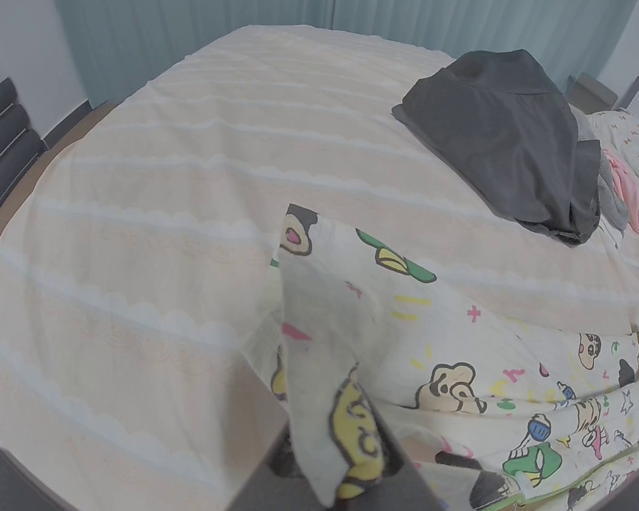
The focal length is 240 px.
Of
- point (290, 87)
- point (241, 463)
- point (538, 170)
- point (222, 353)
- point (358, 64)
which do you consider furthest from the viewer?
point (358, 64)

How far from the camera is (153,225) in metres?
0.179

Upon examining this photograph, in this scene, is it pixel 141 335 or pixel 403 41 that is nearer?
pixel 141 335

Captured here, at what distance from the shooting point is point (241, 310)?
14.9 centimetres

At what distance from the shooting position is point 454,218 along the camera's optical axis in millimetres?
208

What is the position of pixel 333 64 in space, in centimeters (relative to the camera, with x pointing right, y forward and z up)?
(2.4, 42.9, 40.0)

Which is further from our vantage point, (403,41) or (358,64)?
(403,41)

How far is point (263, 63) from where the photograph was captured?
41.5 centimetres

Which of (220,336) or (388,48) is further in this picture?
(388,48)

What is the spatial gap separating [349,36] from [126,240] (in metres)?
0.940

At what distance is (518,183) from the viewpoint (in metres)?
0.198

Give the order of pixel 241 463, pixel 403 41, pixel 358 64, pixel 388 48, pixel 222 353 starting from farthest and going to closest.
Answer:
1. pixel 403 41
2. pixel 388 48
3. pixel 358 64
4. pixel 222 353
5. pixel 241 463

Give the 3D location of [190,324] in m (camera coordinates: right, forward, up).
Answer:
(-0.082, 0.141, -0.043)

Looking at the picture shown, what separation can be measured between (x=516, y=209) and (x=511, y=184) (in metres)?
0.027

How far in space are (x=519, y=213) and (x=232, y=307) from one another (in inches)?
11.13

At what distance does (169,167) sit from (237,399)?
0.731ft

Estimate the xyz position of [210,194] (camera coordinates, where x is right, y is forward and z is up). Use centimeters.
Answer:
(-9.6, 20.1, 5.3)

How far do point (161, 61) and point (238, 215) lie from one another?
1721mm

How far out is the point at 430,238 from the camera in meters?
0.192

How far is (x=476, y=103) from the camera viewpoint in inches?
8.53

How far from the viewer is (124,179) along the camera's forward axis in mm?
209

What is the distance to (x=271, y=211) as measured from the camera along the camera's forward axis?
7.66 inches

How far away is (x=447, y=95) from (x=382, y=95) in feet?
0.472
